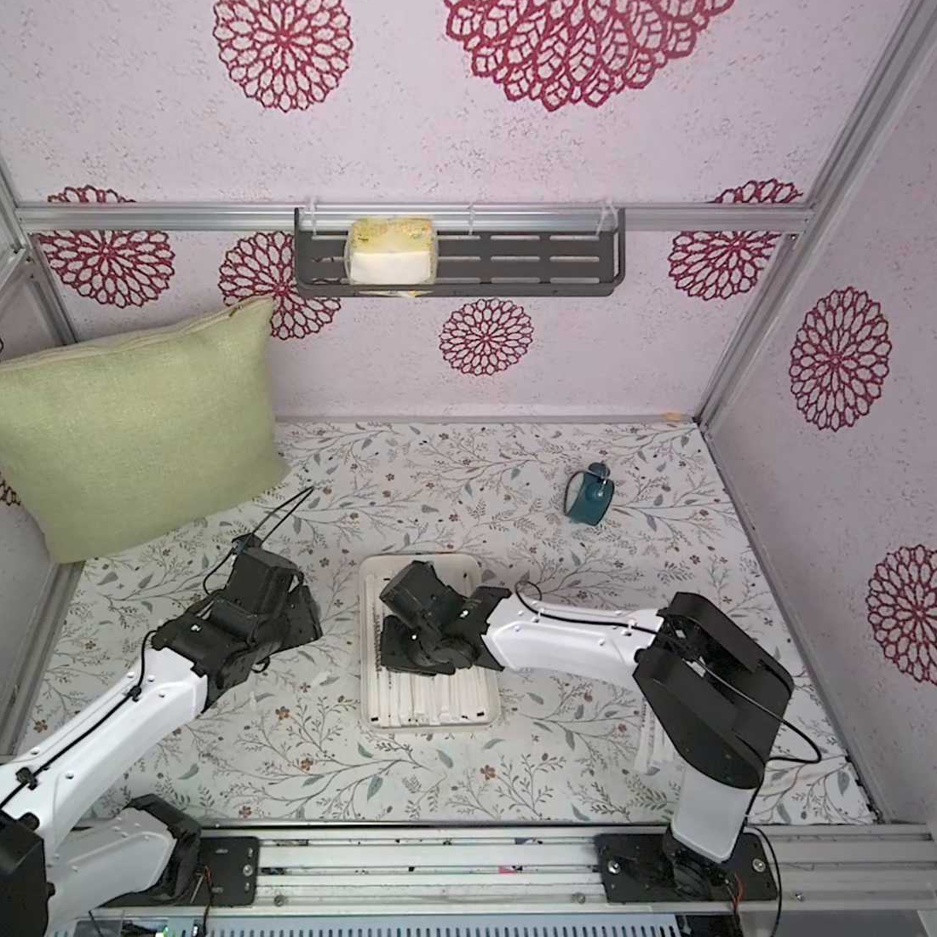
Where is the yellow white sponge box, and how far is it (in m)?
(393, 256), 0.921 m
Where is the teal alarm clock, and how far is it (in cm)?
(596, 488), 102.3 cm
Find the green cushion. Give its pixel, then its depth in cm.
(171, 423), 83.4 cm
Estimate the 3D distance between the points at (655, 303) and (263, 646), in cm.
88.7
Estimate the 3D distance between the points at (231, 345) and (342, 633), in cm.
44.9
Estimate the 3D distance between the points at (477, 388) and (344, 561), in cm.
45.2
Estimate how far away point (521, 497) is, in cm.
112.7
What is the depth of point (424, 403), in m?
1.273
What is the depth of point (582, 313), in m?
1.117
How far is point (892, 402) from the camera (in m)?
0.840
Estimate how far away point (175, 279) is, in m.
1.052
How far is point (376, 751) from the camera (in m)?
0.849
